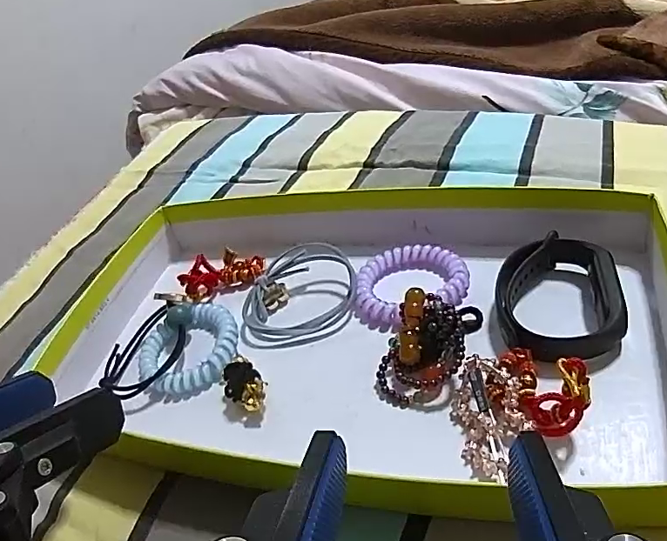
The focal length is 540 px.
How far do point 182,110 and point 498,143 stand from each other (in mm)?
541

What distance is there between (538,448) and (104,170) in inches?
57.96

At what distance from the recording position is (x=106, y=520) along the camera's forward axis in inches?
7.58

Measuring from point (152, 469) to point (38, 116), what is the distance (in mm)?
1266

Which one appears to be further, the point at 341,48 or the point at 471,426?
the point at 341,48

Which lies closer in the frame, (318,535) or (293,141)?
(318,535)

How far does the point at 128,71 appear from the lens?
133.9 centimetres

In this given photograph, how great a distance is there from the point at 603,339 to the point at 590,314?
28mm

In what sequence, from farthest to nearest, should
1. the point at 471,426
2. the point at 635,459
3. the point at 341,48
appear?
the point at 341,48 > the point at 471,426 > the point at 635,459

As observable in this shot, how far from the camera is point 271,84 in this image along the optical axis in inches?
25.88

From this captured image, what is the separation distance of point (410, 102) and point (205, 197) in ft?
0.939

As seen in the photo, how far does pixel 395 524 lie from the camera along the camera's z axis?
0.165m

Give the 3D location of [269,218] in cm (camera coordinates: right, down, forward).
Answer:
(-3.6, -2.9, 29.8)

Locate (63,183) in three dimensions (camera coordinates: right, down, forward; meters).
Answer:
(-0.718, -0.237, 1.274)

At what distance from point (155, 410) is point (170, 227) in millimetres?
131

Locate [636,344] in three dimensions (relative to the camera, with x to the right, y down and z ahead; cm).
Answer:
(12.3, 2.9, 19.3)

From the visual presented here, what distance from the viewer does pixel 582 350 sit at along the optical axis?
7.35 inches

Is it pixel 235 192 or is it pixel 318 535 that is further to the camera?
pixel 235 192

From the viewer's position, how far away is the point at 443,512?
0.157 meters

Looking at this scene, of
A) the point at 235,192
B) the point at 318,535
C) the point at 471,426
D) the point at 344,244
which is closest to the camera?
the point at 318,535

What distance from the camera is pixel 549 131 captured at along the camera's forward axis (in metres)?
0.341

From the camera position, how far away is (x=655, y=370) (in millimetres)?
181

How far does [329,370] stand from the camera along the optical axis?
0.224 m
